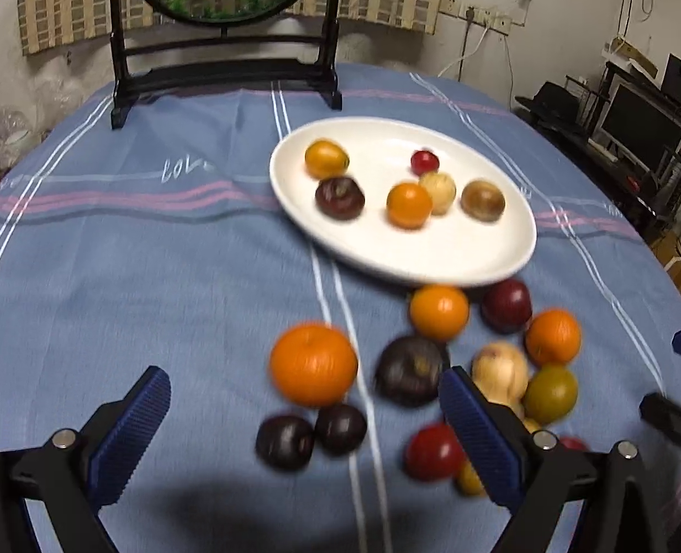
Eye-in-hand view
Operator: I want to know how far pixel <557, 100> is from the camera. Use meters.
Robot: 1.00 m
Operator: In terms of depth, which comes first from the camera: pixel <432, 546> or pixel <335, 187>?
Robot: pixel <432, 546>
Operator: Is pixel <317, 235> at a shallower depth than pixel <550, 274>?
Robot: yes
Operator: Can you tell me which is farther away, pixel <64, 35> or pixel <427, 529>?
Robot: pixel <64, 35>
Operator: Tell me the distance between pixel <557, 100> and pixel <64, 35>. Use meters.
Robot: 1.78 m
